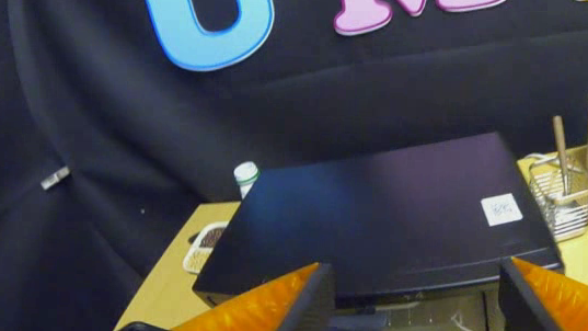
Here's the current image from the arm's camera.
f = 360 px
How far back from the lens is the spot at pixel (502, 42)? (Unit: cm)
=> Maybe 63.7 centimetres.
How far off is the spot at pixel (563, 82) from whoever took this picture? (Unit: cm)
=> The spot at pixel (563, 82) sits about 64.5 centimetres away.
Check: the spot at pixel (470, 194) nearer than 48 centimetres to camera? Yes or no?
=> yes
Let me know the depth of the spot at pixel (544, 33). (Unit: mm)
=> That's 596 millimetres.
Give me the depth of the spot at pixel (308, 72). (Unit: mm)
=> The camera is 784 millimetres from the spot at pixel (308, 72).
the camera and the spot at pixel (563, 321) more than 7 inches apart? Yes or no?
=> no
